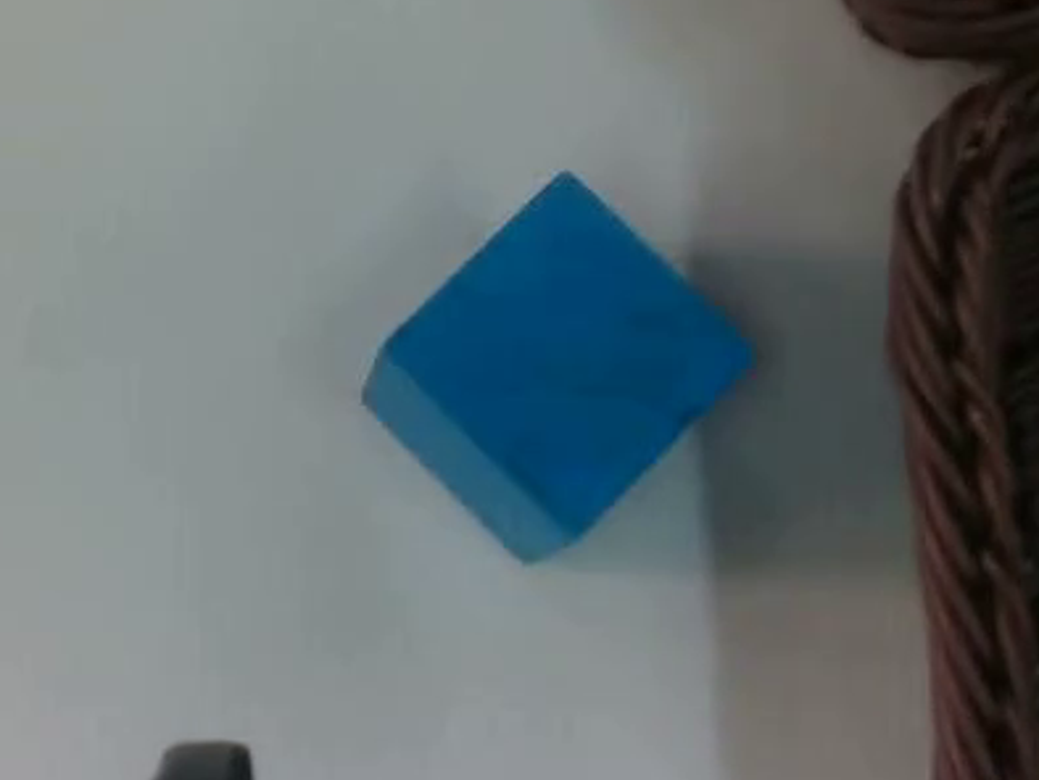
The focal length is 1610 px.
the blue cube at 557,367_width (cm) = 6
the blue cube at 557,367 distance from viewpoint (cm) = 29
